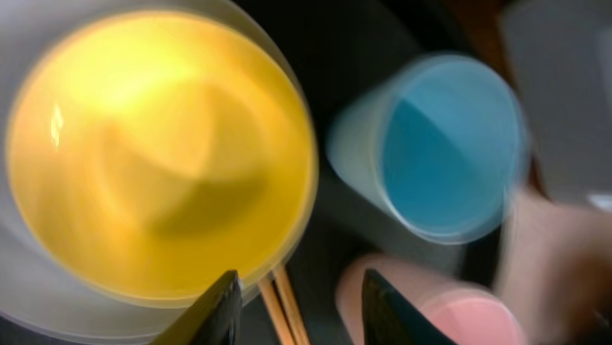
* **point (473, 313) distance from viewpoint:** 0.147 metres.
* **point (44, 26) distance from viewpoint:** 0.153 metres.
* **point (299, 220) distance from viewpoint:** 0.148 metres.
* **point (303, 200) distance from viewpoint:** 0.148 metres.
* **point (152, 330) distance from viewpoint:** 0.170 metres.
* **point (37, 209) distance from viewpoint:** 0.125 metres.
